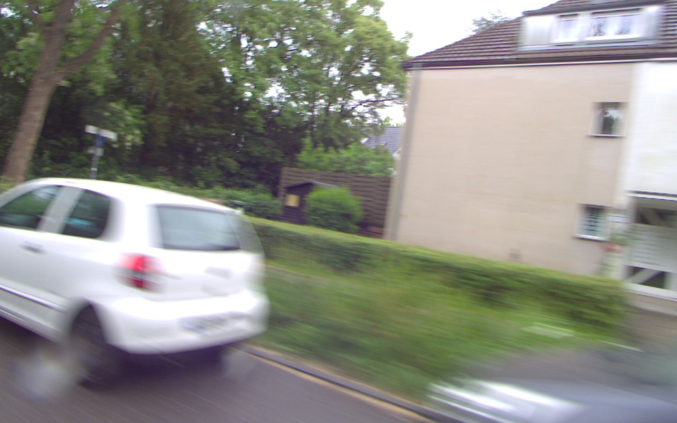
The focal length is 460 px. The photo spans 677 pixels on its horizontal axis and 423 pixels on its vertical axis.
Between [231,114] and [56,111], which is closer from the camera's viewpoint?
[56,111]

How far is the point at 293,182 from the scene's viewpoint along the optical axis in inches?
793

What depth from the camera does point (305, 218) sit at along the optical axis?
55.5ft

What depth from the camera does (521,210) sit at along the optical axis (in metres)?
13.1

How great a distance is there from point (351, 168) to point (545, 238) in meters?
10.7

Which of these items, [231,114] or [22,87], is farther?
[231,114]

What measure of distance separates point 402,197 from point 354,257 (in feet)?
18.9

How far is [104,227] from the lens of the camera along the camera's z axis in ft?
12.4

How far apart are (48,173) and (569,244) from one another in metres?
17.6

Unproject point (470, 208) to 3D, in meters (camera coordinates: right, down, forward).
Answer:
(3.94, -0.08, 13.89)

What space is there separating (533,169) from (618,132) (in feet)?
7.72

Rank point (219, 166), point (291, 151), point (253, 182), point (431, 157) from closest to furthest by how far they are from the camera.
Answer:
point (431, 157) < point (219, 166) < point (253, 182) < point (291, 151)

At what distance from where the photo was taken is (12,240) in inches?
158

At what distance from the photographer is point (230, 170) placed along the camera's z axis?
25327 mm

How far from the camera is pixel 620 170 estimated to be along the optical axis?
11974 mm

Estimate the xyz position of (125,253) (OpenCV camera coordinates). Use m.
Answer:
(-1.59, 0.30, 3.39)

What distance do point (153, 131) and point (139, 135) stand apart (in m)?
0.84

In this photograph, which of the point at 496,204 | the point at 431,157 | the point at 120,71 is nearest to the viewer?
the point at 496,204

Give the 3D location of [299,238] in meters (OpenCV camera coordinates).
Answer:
(-0.91, 0.61, 10.61)

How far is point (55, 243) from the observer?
147 inches

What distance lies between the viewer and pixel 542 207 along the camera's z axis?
1287 cm

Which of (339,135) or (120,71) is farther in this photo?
(339,135)

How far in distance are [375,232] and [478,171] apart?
509 centimetres
